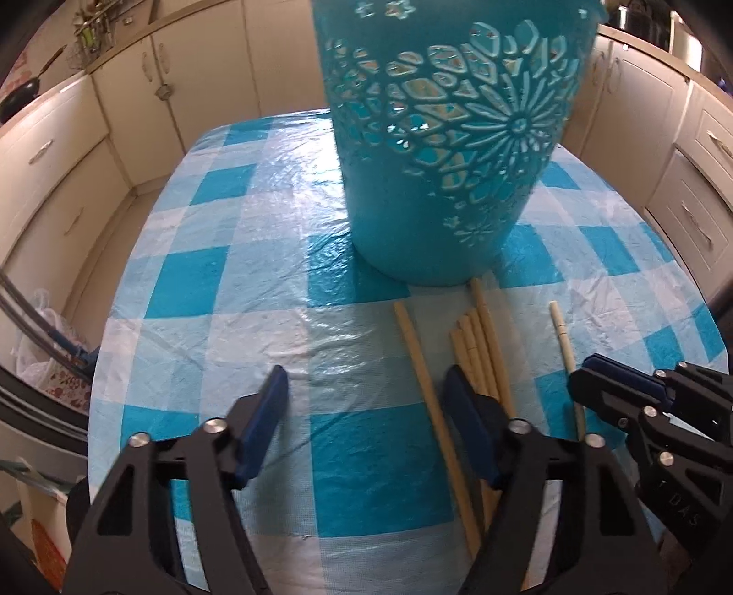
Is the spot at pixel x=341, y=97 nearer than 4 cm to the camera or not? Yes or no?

no

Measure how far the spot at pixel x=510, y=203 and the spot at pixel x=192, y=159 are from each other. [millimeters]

324 mm

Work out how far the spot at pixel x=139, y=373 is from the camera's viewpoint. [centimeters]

12.0 cm

